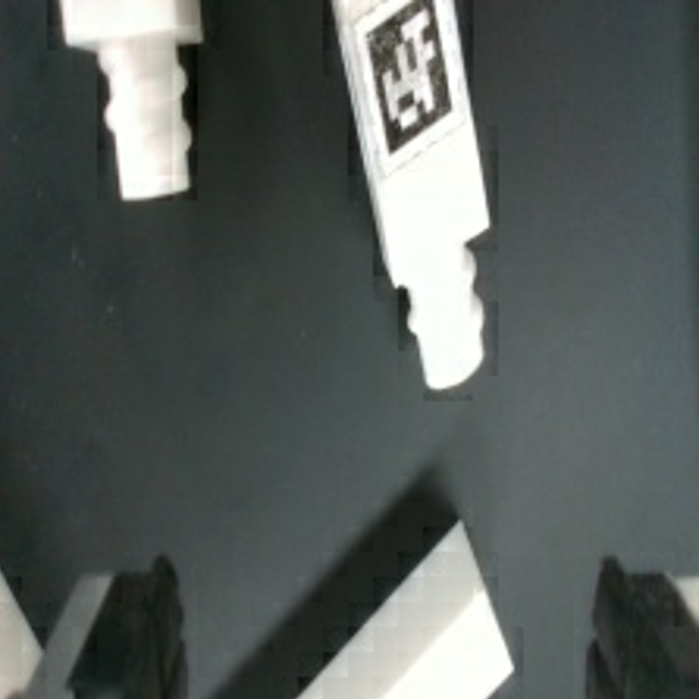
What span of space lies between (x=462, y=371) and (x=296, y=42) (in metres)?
0.082

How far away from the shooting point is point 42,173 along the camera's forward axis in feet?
0.544

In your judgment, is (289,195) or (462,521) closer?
(289,195)

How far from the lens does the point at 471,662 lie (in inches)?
6.77

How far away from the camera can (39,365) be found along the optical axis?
175 mm

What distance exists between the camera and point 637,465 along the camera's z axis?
194 mm

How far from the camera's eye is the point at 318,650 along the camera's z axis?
0.198 m

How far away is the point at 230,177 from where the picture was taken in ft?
0.556

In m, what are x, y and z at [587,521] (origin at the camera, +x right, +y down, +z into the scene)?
(0.094, 0.038, 0.196)

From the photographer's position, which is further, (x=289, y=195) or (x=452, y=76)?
(x=289, y=195)

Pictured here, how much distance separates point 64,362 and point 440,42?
14.1 cm

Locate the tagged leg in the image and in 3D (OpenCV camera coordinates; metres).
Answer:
(421, 173), at (0.021, -0.028, 0.142)

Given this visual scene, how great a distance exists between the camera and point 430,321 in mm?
154

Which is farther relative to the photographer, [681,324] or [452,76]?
[681,324]

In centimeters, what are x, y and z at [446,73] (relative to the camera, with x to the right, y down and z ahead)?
(2.7, -4.3, 13.9)

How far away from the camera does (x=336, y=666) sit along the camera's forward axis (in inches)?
7.55

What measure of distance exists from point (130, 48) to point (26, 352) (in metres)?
0.080

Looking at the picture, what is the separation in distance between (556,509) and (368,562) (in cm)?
7.5
